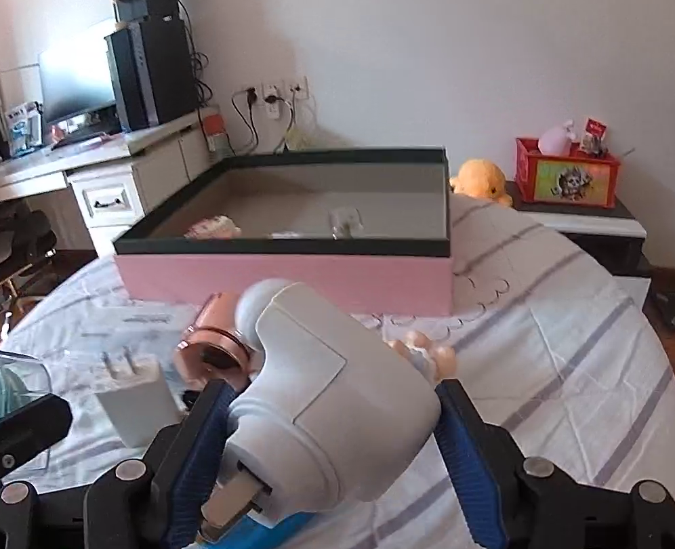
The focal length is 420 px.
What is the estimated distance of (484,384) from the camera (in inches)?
8.97

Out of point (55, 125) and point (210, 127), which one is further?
point (55, 125)

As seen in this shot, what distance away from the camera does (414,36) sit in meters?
1.23

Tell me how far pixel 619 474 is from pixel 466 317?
0.15 meters

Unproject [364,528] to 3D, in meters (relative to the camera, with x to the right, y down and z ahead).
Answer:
(0.012, 0.113, 0.162)

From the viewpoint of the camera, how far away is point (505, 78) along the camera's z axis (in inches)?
48.44

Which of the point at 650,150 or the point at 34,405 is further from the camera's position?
the point at 650,150

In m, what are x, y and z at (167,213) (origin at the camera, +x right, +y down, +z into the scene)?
(-0.176, -0.064, 0.407)

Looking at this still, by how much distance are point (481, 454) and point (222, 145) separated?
155.2cm

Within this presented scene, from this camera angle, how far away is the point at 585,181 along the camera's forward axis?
3.722ft

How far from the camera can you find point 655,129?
1.15 m

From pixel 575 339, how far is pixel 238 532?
23.4 cm

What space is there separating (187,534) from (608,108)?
5.319 ft

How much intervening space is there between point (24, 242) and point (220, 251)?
1754 millimetres

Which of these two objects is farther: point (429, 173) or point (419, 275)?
point (429, 173)

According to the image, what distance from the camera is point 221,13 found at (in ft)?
4.26

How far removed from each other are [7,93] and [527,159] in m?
2.61

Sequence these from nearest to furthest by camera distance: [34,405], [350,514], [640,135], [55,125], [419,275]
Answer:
1. [34,405]
2. [350,514]
3. [419,275]
4. [640,135]
5. [55,125]

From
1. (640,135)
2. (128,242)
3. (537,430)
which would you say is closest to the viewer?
(537,430)

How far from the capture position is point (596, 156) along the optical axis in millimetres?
1148

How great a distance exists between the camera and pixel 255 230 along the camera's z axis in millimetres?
435

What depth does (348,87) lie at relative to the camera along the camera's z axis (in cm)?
137.2

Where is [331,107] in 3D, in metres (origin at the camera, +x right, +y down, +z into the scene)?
(-0.022, -0.601, 1.422)
